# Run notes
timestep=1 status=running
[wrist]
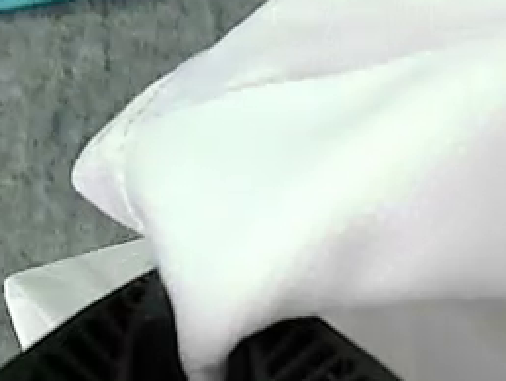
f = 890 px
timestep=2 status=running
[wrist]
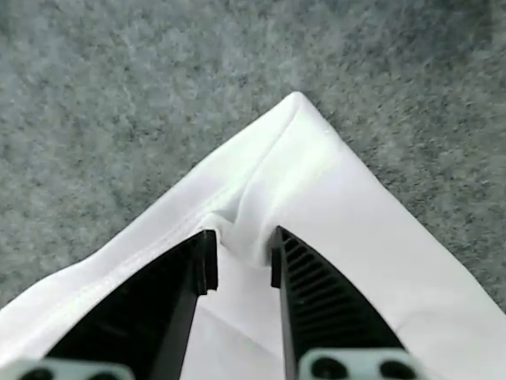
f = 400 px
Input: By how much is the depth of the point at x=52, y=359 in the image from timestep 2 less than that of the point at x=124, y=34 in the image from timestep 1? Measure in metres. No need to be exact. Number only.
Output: 0.21
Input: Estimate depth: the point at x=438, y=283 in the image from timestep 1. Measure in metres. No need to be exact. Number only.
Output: 0.13
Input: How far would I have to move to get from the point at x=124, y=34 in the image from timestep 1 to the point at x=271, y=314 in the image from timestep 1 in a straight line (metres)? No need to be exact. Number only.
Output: 0.18
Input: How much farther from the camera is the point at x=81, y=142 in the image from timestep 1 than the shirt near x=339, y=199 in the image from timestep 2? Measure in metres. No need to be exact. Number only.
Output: 0.15
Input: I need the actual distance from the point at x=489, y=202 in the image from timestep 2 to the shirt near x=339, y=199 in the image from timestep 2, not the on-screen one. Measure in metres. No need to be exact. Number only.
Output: 0.05
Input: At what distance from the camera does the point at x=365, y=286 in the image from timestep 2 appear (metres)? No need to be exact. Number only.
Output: 0.15
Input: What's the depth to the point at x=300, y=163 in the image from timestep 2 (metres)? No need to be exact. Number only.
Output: 0.13
